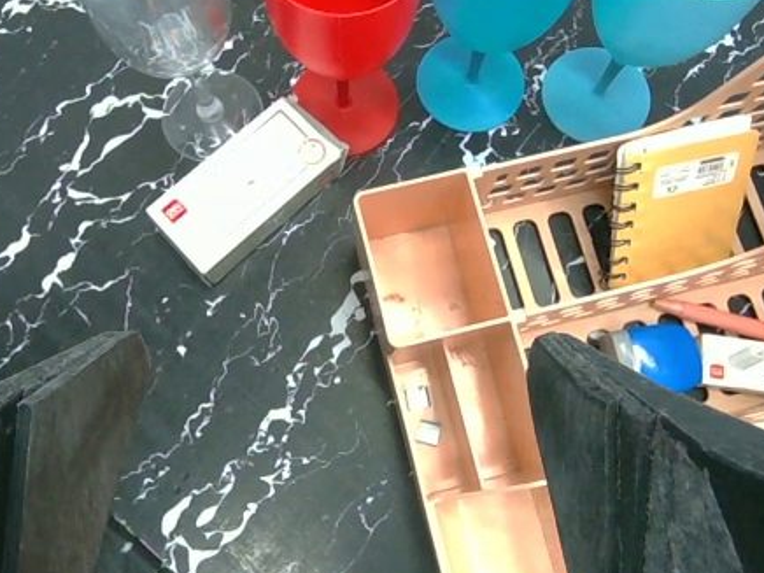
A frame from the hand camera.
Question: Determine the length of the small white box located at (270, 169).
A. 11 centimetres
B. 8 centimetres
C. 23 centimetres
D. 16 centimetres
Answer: A.

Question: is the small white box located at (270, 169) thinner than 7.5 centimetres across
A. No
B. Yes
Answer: B.

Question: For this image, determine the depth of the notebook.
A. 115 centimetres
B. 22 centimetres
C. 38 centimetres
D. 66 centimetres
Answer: C.

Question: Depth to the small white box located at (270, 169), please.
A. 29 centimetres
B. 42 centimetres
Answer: B.

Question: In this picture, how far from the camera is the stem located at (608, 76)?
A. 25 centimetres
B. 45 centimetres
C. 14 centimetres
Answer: B.

